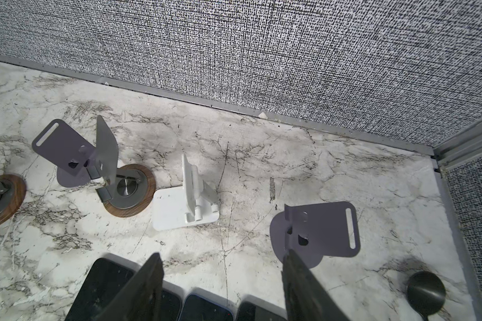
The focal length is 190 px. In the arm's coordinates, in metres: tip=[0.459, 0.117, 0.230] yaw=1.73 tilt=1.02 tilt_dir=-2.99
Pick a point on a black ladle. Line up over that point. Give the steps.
Black ladle: pixel (425, 290)
Where the gripper would land: (213, 274)
Gap right in the image ≈ 0.286 m
Gap up in the image ≈ -0.022 m
Image right, in the arm's axes = (cos(yaw), sin(yaw)) = (cos(1.73), sin(1.73)) = (-0.159, 0.987)
Image up, in the arm's axes = (-sin(yaw), cos(yaw)) = (-0.987, -0.159)
Move = gap right * image right + gap up * image up = 0.286 * (-0.159, 0.987) + (-0.022) * (-0.987, -0.159) = (-0.024, 0.286) m
New position = tip + move = (0.459, 0.117) + (-0.024, 0.286) = (0.435, 0.403) m
Length of the move = sqrt((-0.024)^2 + 0.286^2) = 0.287 m
Lined up already (within 0.02 m)? 0.287 >= 0.02, so no
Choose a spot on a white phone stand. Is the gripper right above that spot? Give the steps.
White phone stand: pixel (178, 213)
Where the gripper would land: (213, 274)
Gap right in the image ≈ -0.060 m
Gap up in the image ≈ 0.083 m
Image right, in the arm's axes = (cos(yaw), sin(yaw)) = (cos(1.73), sin(1.73)) = (-0.159, 0.987)
Image up, in the arm's axes = (-sin(yaw), cos(yaw)) = (-0.987, -0.159)
Move = gap right * image right + gap up * image up = -0.060 * (-0.159, 0.987) + 0.083 * (-0.987, -0.159) = (-0.072, -0.072) m
New position = tip + move = (0.459, 0.117) + (-0.072, -0.072) = (0.387, 0.045) m
Length of the move = sqrt((-0.072)^2 + (-0.072)^2) = 0.102 m
Lined up (within 0.02 m)? 0.102 >= 0.02, so no
